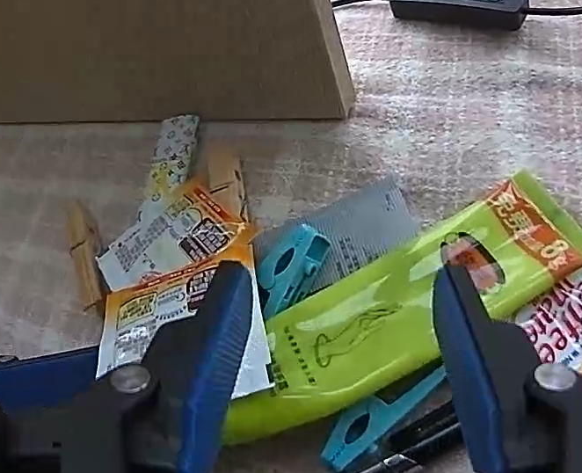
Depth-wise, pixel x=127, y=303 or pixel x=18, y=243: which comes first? pixel x=127, y=303
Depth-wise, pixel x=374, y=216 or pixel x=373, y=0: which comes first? pixel x=374, y=216
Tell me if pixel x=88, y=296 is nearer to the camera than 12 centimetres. no
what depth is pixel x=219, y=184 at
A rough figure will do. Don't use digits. twenty-three centimetres
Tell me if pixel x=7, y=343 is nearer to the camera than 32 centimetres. yes
